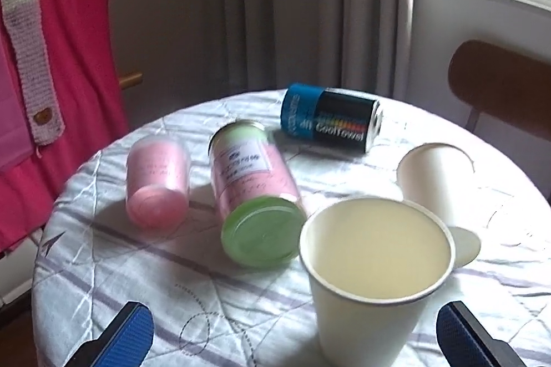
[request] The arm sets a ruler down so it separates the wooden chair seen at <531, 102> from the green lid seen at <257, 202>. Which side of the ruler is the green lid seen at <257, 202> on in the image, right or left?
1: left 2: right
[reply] 1
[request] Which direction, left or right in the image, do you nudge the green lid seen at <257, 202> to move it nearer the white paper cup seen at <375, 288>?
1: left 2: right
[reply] 2
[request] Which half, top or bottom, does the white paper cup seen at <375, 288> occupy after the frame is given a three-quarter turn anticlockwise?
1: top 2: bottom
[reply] 2
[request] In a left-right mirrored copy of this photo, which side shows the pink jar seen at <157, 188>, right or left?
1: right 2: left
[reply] 1
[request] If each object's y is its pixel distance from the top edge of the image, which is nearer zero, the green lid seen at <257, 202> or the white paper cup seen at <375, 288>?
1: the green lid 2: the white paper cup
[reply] 1
